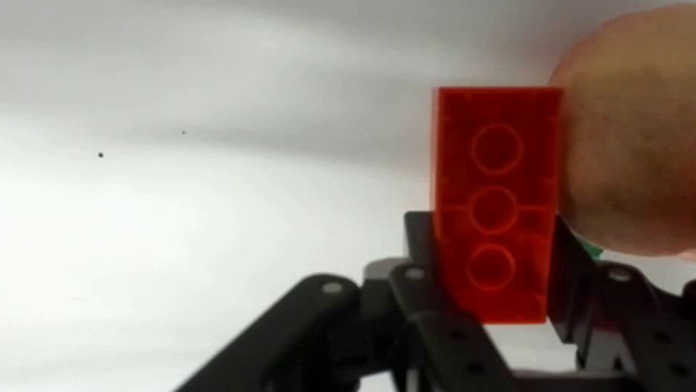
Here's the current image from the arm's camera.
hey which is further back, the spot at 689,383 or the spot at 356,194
spot at 356,194
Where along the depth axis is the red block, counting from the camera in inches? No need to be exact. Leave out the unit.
6
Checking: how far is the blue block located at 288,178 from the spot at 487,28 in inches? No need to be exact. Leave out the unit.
not in this picture
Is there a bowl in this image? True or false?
false
